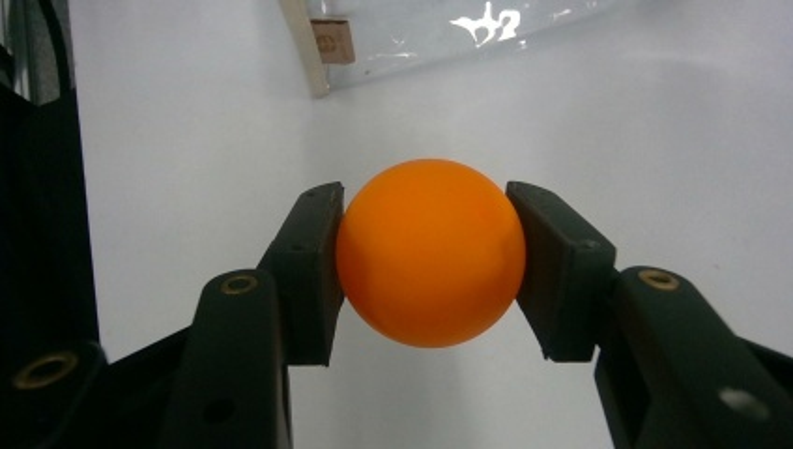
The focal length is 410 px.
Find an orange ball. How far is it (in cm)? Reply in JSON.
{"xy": [431, 246], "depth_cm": 8.5}
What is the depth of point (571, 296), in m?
0.078
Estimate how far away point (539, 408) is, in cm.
21.0
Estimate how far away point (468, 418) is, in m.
0.214
